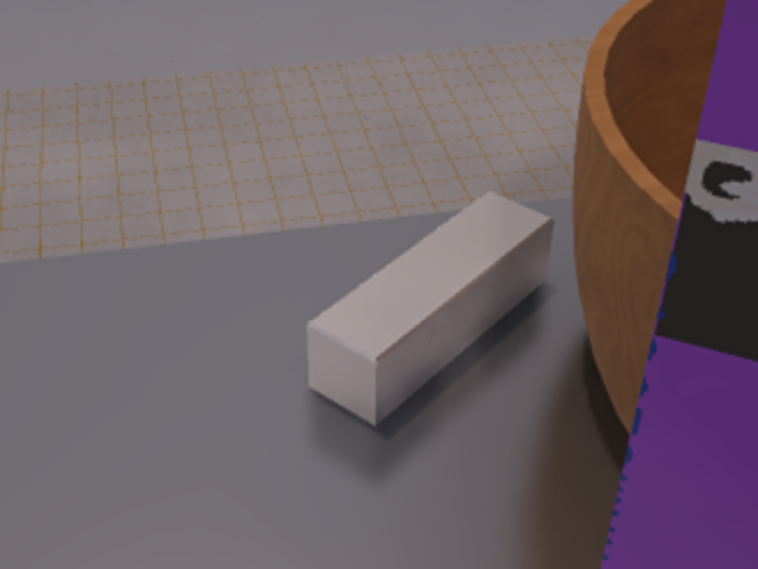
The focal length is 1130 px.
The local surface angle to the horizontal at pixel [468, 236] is 0°.
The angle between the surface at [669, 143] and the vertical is 11°.
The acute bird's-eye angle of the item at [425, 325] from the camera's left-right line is 51°.
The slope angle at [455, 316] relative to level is 89°.
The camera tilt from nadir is 52°.
